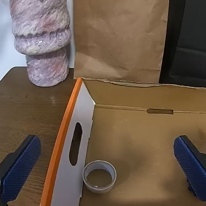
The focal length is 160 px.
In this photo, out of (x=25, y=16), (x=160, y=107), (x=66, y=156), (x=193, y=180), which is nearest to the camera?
(x=193, y=180)

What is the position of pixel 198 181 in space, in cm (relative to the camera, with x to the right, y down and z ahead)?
(5.1, 4.4, 6.7)

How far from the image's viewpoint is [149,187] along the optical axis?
197 mm

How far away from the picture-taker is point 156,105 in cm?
29.7

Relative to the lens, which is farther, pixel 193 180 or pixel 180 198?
pixel 180 198

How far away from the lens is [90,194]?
0.624 feet

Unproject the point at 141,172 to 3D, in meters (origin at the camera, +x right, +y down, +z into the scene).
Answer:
(0.056, 0.106, 0.215)

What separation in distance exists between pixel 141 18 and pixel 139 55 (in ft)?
0.253

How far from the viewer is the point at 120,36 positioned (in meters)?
0.297

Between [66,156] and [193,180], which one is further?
[66,156]

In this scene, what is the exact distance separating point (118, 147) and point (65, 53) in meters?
0.239

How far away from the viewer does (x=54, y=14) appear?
247 mm

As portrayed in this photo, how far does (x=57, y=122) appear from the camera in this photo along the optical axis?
0.283m

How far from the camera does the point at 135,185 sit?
200 mm

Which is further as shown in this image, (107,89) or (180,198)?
(107,89)

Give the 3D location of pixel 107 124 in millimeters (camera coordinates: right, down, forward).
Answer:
(8, 38, 282)

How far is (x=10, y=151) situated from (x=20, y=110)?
9.8 cm

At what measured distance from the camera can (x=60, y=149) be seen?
0.558ft

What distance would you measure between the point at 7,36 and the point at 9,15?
0.224 ft

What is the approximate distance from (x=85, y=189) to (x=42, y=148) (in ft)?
0.328

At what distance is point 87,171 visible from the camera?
205mm

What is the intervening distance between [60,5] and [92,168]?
0.283 meters

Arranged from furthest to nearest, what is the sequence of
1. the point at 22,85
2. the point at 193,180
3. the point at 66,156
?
the point at 22,85, the point at 66,156, the point at 193,180
